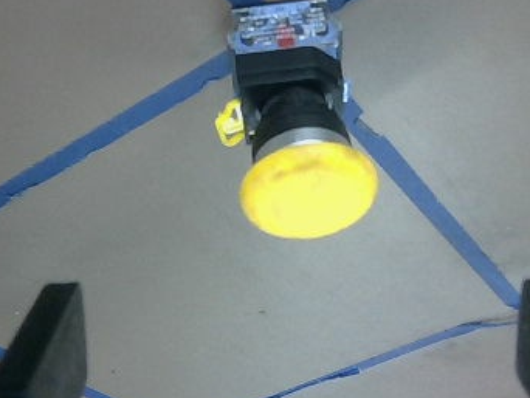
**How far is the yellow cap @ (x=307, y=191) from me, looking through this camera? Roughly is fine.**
8 in

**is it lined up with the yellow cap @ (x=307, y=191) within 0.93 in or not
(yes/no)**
yes

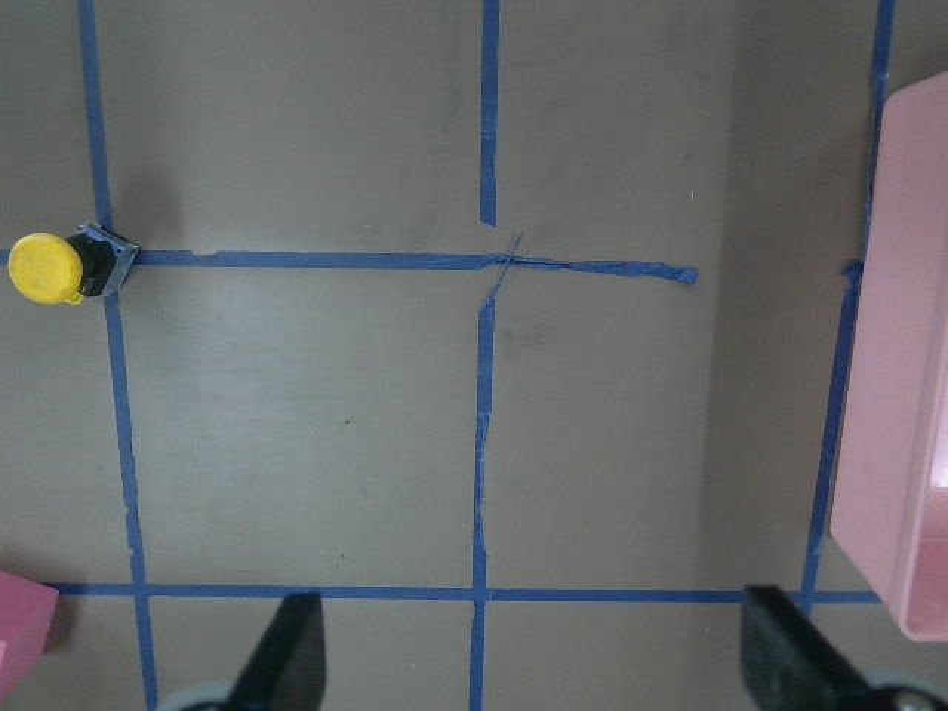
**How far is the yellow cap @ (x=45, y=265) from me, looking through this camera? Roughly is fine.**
14 in

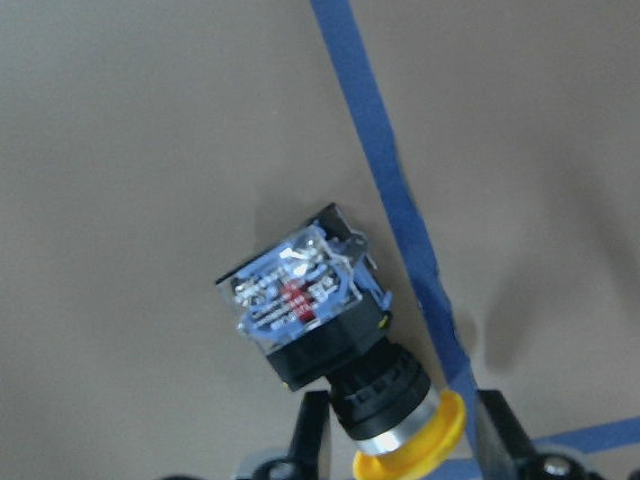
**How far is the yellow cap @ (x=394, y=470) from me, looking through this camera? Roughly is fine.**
6 in

